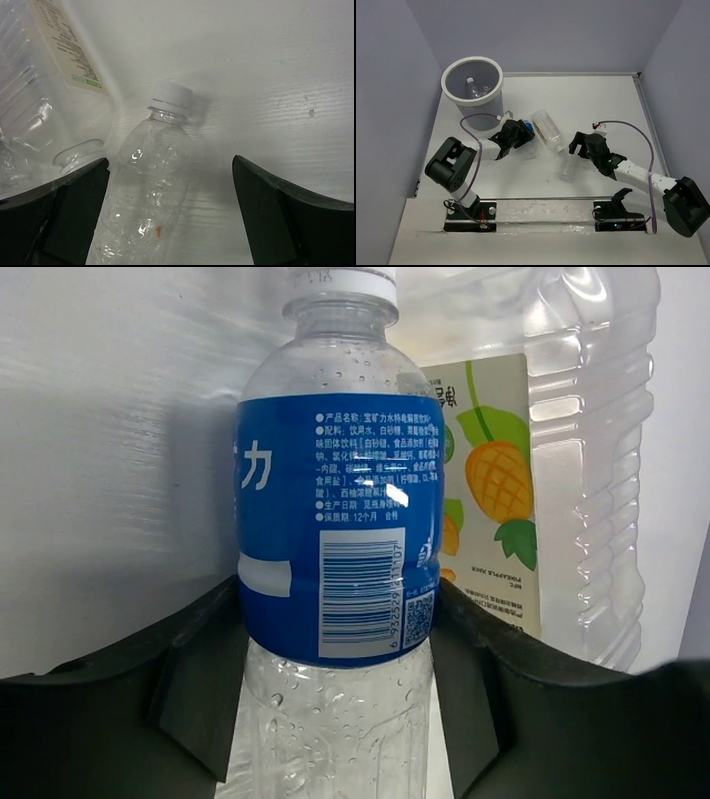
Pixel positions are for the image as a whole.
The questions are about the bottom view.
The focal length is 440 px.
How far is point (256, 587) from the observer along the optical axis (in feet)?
0.37

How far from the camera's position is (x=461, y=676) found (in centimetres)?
10.4

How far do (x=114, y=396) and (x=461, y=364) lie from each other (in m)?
0.10

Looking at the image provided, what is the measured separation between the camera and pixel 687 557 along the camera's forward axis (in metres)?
0.51

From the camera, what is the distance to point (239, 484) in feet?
0.37

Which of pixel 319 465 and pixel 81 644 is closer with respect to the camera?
pixel 319 465

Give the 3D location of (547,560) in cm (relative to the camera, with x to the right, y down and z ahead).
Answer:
(6.2, 0.7, 14.1)

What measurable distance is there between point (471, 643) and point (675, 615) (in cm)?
57.1

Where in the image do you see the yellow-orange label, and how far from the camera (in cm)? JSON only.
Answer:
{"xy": [497, 484], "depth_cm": 13.8}

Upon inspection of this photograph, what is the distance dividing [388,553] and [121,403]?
84mm

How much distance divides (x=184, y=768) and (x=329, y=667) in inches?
1.51

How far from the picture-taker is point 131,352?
117 millimetres

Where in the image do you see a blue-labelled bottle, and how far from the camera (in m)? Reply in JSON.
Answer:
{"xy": [333, 533], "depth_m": 0.102}

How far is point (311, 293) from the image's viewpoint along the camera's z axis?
0.11 meters

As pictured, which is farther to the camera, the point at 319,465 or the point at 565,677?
the point at 319,465

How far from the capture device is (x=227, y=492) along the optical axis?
14.1cm

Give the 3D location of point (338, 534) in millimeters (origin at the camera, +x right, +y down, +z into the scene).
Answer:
(-5, -1, 102)

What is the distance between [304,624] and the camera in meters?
0.11

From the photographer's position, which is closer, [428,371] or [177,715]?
[177,715]
